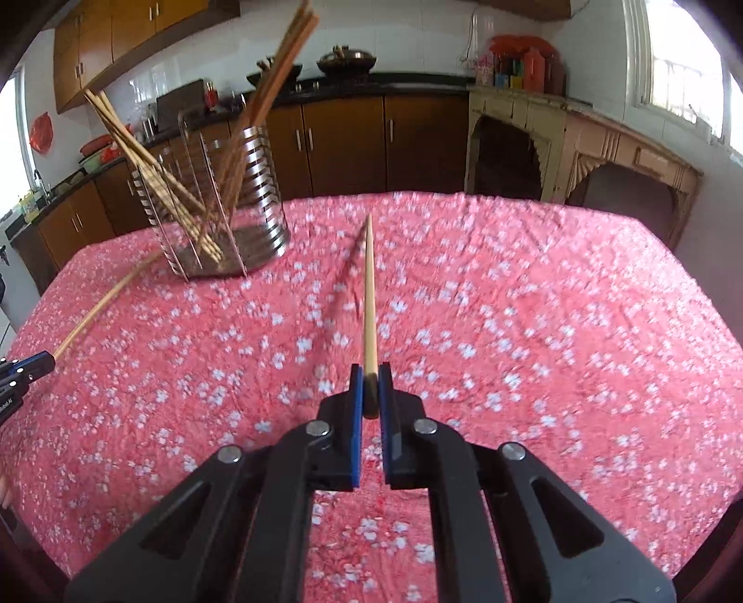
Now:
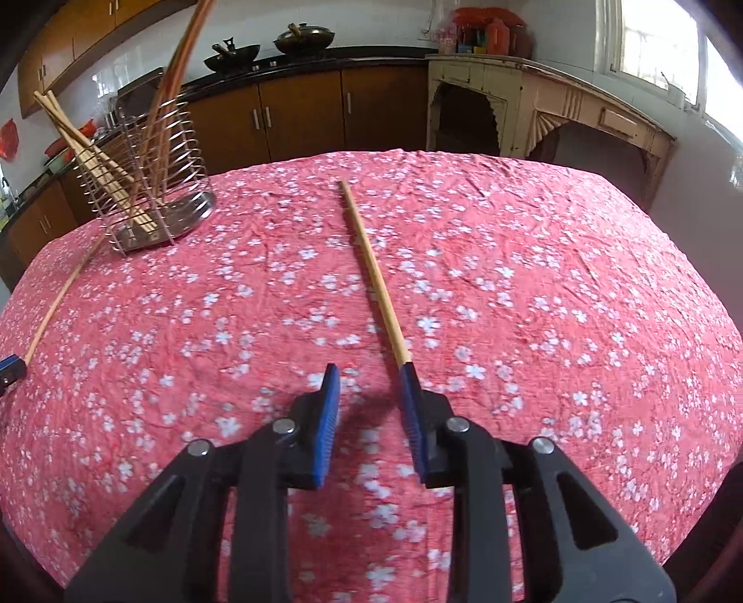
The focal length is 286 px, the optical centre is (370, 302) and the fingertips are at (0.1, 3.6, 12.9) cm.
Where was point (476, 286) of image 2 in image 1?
[546, 345]
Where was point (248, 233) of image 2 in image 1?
[331, 276]
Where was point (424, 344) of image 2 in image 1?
[510, 399]
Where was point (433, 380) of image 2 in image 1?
[519, 428]
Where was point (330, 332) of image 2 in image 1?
[433, 387]
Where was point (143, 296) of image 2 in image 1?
[219, 331]
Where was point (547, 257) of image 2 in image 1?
[599, 315]
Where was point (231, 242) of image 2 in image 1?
[313, 283]
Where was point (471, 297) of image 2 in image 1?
[543, 355]
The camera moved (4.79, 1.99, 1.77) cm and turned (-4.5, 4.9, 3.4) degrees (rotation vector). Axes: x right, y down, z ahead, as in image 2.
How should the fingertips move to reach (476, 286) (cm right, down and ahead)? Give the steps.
Same point in image 1: (546, 345)
Lens distortion: too large to triangulate
Depth ≈ 17.7 cm
Right of the camera ≈ 6.9 cm
Down from the camera ≈ -1.0 cm
Offset = (right, down, depth) - fingertips = (6.9, -1.0, 17.7) - (0.1, 3.6, 12.9) = (6.8, -4.6, 4.8) cm
Between the fingers? no
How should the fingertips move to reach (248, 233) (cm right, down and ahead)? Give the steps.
Same point in image 1: (331, 276)
Lens distortion: too large to triangulate
Depth ≈ 22.5 cm
Right of the camera ≈ -10.5 cm
Down from the camera ≈ -6.0 cm
Offset = (right, down, depth) - fingertips = (-10.5, -6.0, 22.5) - (0.1, 3.6, 12.9) = (-10.6, -9.6, 9.6) cm
Between the fingers? no
